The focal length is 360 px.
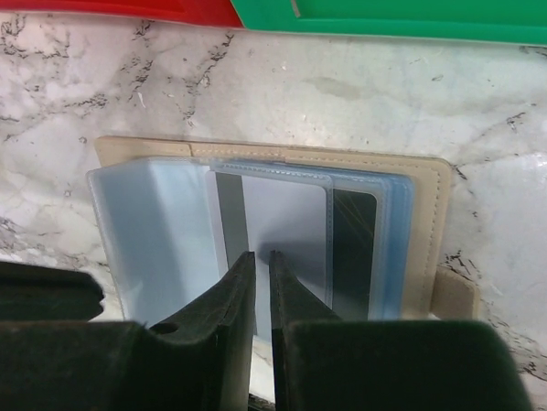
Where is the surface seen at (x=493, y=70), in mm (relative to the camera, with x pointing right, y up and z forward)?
(63, 38, 102)

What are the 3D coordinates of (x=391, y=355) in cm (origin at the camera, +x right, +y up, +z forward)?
(1.1, -1.3, 3.1)

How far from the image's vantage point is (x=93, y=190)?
160 mm

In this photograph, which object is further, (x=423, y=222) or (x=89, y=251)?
(x=89, y=251)

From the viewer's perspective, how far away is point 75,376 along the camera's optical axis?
0.03m

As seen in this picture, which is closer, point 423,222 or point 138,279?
point 423,222

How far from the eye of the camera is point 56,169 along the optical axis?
20.9cm

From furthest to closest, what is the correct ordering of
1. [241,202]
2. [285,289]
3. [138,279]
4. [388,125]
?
[138,279], [241,202], [388,125], [285,289]

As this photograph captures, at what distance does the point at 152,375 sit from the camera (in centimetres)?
3.9

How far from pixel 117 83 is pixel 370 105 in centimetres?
11.4

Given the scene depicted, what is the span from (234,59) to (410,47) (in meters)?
0.06

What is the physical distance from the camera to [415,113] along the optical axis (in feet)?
0.38

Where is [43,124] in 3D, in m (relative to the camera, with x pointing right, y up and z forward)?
(-0.127, 0.045, 0.198)

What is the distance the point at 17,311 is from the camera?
0.405ft

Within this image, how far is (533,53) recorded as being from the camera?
96 millimetres

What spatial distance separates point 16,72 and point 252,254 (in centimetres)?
16.4

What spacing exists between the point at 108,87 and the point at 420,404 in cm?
17.8

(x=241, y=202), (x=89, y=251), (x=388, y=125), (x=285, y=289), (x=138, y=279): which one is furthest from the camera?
(x=89, y=251)

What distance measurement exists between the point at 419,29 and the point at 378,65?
0.126ft

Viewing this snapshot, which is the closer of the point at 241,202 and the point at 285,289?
the point at 285,289

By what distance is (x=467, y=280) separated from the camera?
0.414 feet

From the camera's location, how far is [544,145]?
0.10 metres

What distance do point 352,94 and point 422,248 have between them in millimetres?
60
